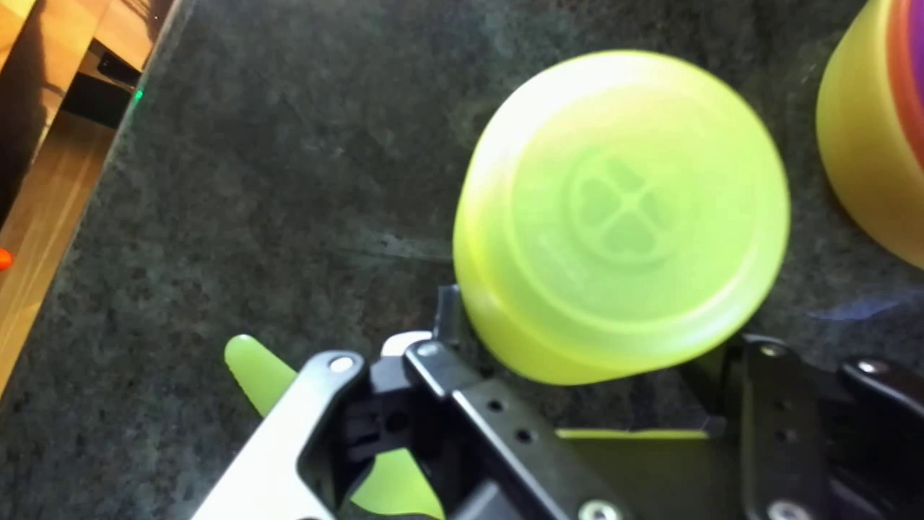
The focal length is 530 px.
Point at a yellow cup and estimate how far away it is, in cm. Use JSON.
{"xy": [868, 154], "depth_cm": 14.1}
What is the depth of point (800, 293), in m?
0.17
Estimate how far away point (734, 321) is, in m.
0.09
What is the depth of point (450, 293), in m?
0.15
